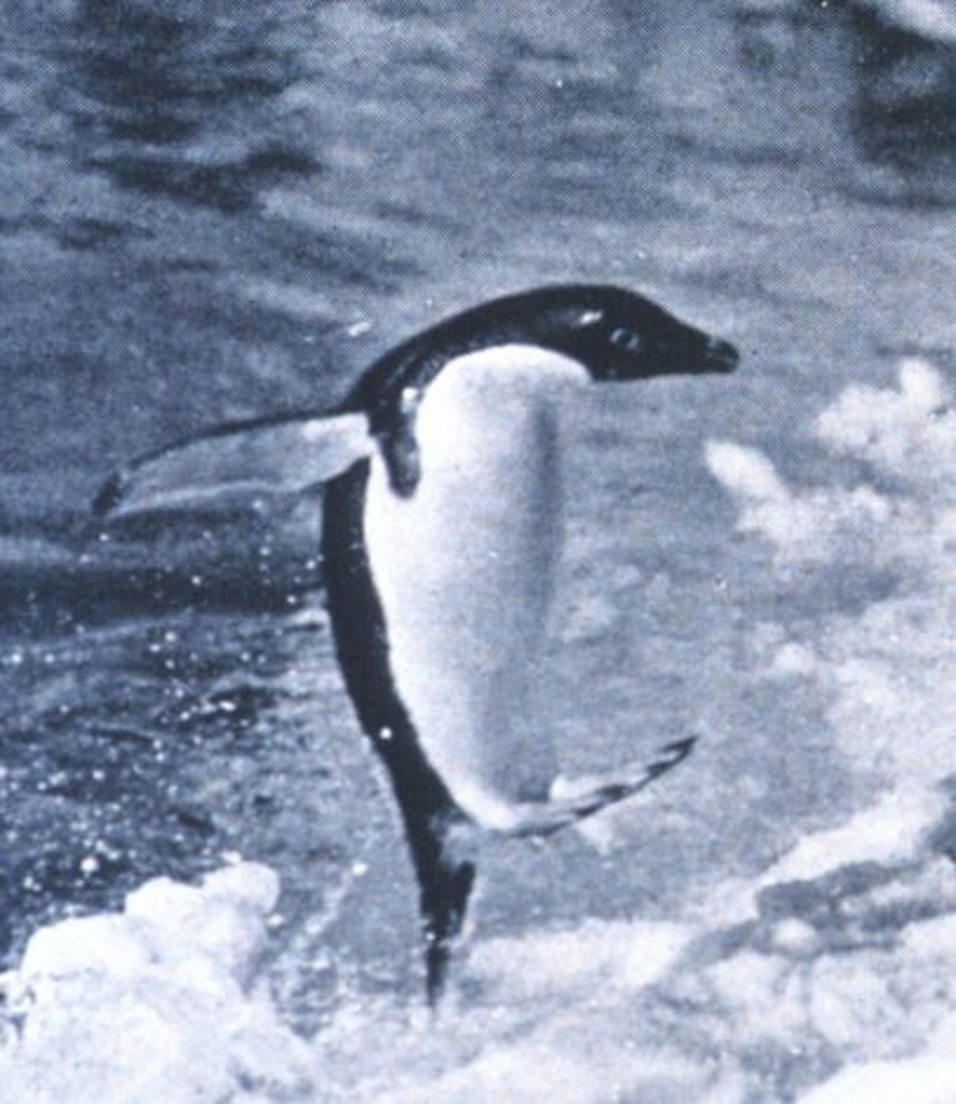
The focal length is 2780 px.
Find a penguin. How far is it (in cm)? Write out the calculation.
Location: (466, 560)
Edges: (431, 997), (494, 299)
Span in pixels = √((494 - 431)² + (997 - 299)²) = 701 px
Physical span ≈ 52.0 cm
Distance from the camera = focal length · physical span / span in pixels = 2780 · 52.0 / 701 = 206.2 cm
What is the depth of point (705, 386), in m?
2.10
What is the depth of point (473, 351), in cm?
207.0
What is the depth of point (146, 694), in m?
2.05
